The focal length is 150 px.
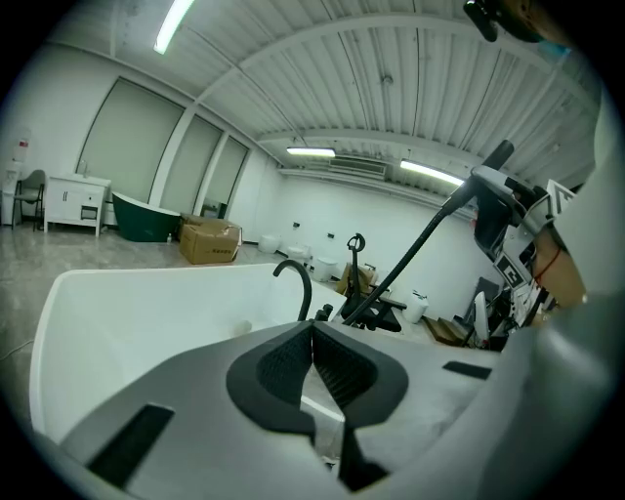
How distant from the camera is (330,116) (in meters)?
2.020

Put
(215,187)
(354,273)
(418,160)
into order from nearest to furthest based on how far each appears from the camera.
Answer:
1. (354,273)
2. (418,160)
3. (215,187)

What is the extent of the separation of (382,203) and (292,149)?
8.240ft

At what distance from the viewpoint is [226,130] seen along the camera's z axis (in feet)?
8.542

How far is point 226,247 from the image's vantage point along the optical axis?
2.227 metres

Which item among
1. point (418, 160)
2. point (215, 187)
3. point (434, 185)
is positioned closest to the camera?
point (418, 160)

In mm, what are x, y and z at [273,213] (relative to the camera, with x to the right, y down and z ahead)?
(-1272, -1206, 4758)

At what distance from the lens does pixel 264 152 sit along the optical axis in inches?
148.21

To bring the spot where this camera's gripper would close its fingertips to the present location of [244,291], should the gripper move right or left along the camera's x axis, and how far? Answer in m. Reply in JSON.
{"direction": "left", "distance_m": 0.516}

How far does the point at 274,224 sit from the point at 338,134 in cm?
324.0

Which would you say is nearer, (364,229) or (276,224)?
(364,229)

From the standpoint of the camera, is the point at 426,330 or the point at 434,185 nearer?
the point at 426,330

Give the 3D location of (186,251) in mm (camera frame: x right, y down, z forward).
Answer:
(-1919, 30, 1850)

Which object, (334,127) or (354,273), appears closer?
(354,273)

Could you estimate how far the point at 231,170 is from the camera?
10.844 feet

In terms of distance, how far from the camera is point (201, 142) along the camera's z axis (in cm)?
233.9

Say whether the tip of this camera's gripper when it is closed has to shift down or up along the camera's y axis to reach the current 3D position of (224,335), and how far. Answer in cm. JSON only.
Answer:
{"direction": "down", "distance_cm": 52.0}

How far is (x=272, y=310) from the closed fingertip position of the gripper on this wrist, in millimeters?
1293

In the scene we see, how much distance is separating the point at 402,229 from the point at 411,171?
4.381 ft

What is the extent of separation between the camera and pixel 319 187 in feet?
13.565

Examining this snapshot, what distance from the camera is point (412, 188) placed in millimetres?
2947

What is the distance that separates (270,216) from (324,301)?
429.0cm

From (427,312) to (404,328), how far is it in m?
1.119

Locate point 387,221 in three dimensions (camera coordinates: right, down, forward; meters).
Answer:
(1.838, -0.695, 3.358)

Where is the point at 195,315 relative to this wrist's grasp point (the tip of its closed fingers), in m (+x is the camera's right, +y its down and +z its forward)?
(-0.694, 0.339, 0.585)

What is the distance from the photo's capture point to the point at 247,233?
426.2 cm

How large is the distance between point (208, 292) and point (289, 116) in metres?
3.218
